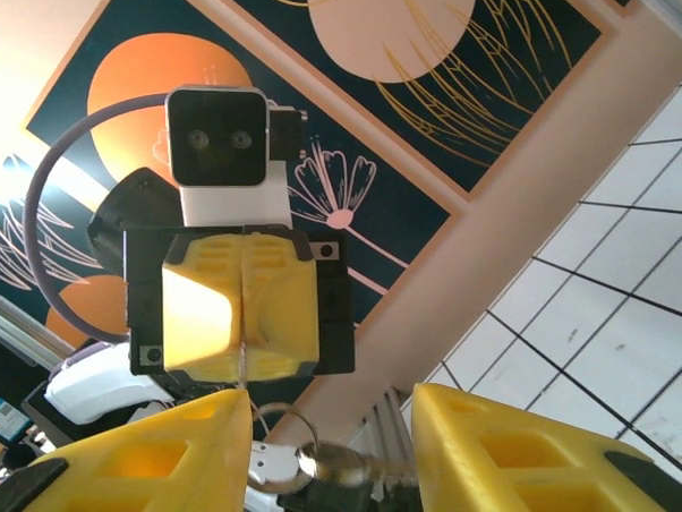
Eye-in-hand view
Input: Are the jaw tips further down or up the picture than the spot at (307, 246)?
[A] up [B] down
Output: [B]
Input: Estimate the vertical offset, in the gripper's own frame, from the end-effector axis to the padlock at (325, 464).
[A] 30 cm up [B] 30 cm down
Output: [B]
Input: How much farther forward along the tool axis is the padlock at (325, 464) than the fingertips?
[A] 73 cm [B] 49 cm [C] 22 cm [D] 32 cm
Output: [C]
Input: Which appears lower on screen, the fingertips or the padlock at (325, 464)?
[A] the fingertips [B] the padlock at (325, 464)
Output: [B]
